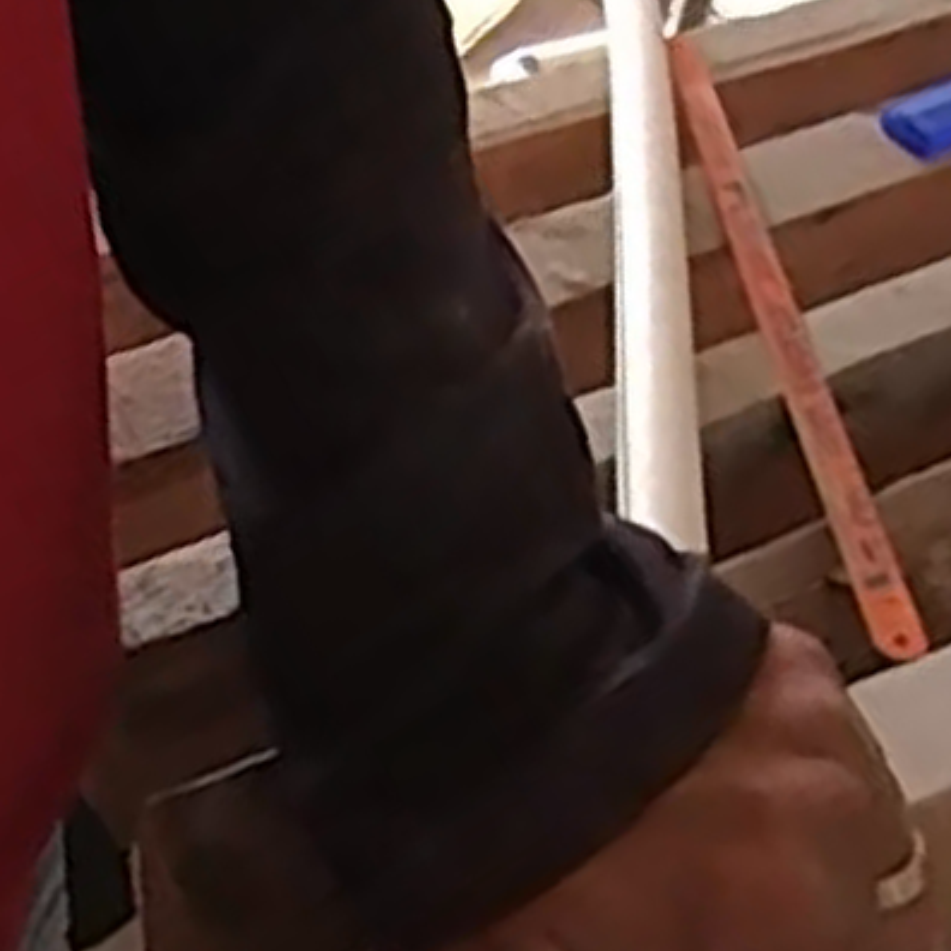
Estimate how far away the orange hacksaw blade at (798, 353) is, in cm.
55.1
